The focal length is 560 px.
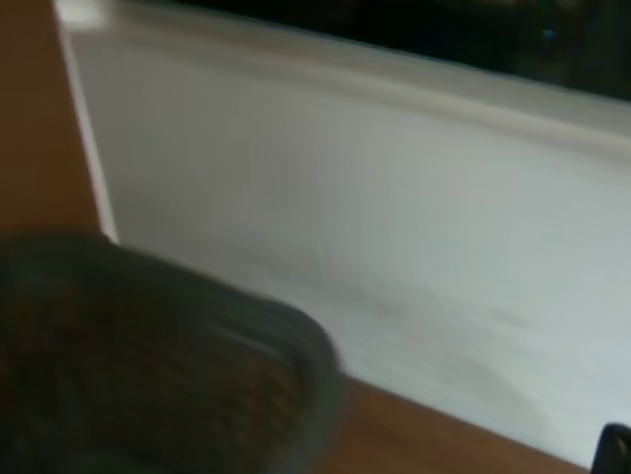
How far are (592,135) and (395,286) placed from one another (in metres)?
0.25

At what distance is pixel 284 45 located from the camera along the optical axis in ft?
1.72

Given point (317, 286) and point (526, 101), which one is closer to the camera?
point (526, 101)

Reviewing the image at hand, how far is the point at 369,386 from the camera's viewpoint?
2.267 feet

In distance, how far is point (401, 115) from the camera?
0.50 meters

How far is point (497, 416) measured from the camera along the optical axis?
64.1 cm

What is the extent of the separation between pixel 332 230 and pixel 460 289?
0.480ft

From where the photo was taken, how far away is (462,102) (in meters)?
0.47

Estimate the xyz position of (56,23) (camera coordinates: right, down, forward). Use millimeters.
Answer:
(-263, -216, 577)

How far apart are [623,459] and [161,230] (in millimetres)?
690

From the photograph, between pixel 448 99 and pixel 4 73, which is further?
pixel 4 73

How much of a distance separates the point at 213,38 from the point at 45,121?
19.4 cm

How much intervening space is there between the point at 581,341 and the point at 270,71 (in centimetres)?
39.6

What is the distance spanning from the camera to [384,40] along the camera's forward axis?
0.57 m

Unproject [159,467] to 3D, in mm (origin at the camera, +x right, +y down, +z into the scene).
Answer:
(-154, 229, 547)

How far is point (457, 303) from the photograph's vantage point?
58.0 cm

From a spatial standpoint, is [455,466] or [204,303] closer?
[204,303]

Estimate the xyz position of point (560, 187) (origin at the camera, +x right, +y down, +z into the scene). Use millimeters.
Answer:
(206, -41, 470)

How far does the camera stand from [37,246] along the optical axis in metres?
0.44

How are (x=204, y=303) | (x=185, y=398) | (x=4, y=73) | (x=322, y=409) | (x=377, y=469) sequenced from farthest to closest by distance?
1. (x=377, y=469)
2. (x=4, y=73)
3. (x=185, y=398)
4. (x=204, y=303)
5. (x=322, y=409)

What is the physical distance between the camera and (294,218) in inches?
24.26

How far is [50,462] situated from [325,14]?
0.52m

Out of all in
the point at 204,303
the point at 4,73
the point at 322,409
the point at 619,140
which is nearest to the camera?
the point at 322,409
